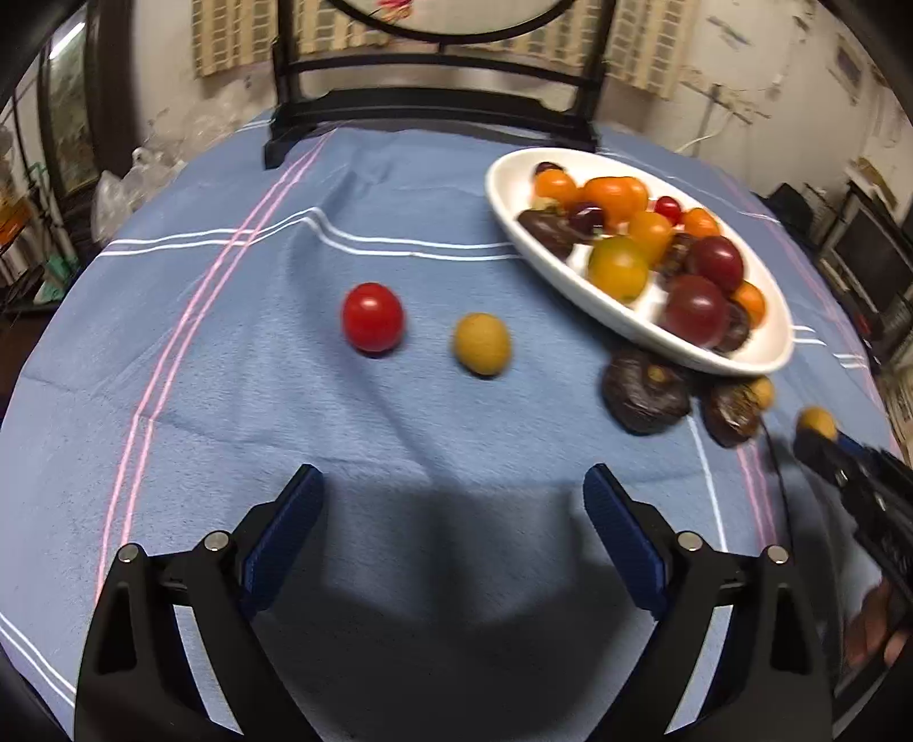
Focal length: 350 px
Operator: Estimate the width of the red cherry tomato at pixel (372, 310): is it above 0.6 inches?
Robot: yep
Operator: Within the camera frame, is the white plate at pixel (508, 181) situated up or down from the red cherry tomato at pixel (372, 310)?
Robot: up
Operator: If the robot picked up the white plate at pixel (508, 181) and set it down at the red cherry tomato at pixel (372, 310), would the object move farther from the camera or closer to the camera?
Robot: closer
